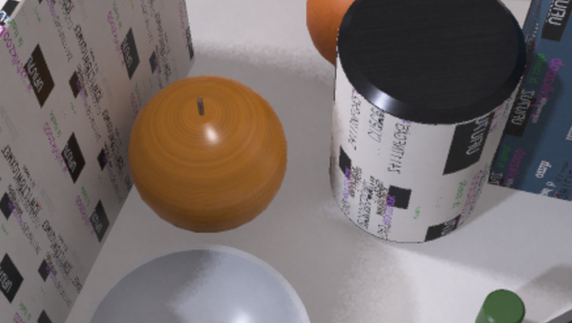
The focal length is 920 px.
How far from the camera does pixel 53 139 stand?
34.8 cm

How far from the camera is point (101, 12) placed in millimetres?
358

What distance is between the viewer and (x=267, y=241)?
433 millimetres

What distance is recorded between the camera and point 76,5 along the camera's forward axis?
33.6 cm
